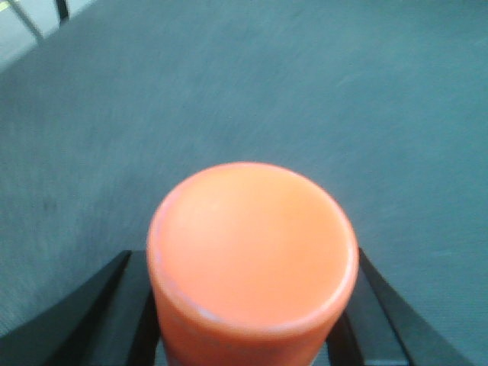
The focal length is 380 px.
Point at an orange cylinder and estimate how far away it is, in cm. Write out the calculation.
Position in the image: (253, 247)
Edges: (148, 264), (357, 264)
Size in pixels = 357 - 148 = 209 px
Physical size ≈ 4.1 cm
Depth = focal length × physical size / size in pixels = 380 × 4.1 / 209 = 7.5 cm
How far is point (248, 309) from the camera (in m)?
0.067
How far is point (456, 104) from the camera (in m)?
0.298
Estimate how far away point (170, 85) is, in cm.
27.7
